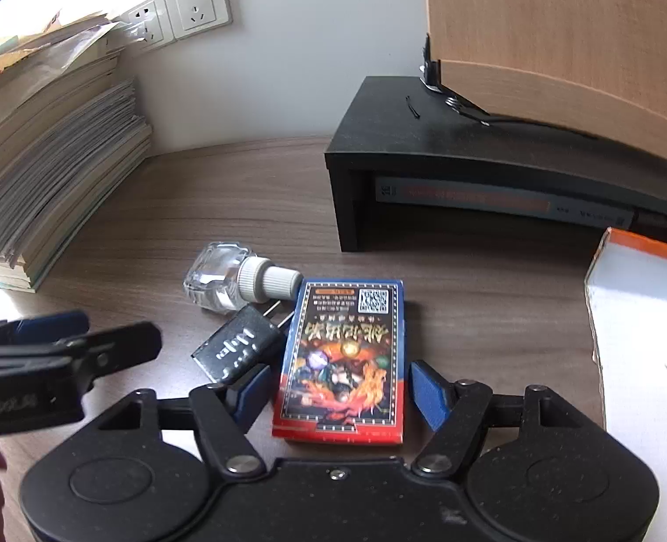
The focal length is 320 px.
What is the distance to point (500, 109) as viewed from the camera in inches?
6.85

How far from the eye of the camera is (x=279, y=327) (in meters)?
0.172

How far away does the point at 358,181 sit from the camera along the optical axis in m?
0.201

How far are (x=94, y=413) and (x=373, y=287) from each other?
195 millimetres

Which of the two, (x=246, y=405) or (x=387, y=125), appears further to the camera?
(x=387, y=125)

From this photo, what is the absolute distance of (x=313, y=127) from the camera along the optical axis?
377 millimetres

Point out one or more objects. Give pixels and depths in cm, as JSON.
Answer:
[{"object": "card box", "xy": [343, 361], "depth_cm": 14.7}]

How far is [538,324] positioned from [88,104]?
1.658ft

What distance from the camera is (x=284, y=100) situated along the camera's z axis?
35.8cm

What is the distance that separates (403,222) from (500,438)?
0.545 feet

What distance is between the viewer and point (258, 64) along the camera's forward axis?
327mm

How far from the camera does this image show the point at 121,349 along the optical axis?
0.372 feet

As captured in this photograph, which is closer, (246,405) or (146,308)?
(246,405)

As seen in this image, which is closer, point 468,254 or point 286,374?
point 286,374

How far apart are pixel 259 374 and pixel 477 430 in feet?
0.272

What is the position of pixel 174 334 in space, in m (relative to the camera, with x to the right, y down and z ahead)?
(-0.103, 0.040, 0.192)

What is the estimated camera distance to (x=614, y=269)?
0.506 ft

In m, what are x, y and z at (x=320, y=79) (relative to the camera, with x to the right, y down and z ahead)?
(-0.016, -0.220, 0.332)
